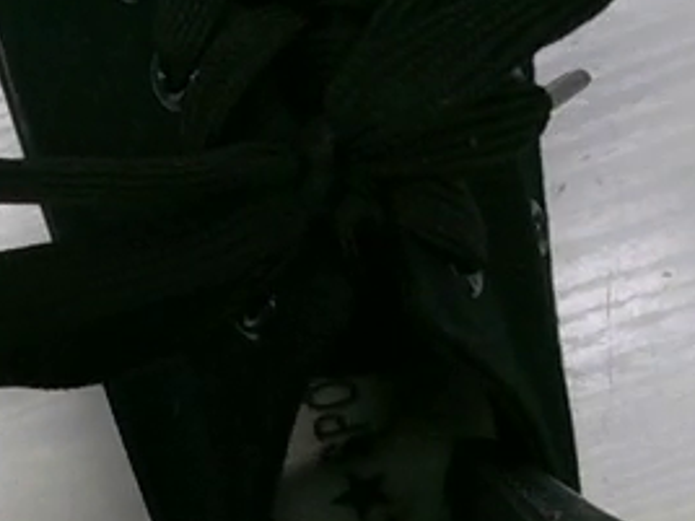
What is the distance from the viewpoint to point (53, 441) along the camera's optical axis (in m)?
0.19

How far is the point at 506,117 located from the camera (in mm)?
121

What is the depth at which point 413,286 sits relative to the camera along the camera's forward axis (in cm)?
12.5

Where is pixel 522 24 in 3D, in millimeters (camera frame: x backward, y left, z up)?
(-120, -20, 27)

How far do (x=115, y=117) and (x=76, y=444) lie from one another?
0.259 feet

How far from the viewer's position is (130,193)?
0.11 metres

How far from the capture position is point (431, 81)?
0.390ft

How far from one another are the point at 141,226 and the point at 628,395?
4.72 inches

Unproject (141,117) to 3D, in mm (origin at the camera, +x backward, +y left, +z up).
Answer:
(-134, 27, 19)

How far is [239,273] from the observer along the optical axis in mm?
116

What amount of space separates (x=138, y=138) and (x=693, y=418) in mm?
126

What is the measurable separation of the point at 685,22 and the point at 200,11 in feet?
0.34

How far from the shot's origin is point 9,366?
112mm

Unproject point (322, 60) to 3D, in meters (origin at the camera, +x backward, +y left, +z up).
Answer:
(-0.129, 0.003, 0.025)

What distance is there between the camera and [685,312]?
200mm

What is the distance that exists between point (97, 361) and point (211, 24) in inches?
1.77

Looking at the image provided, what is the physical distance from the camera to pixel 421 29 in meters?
0.12
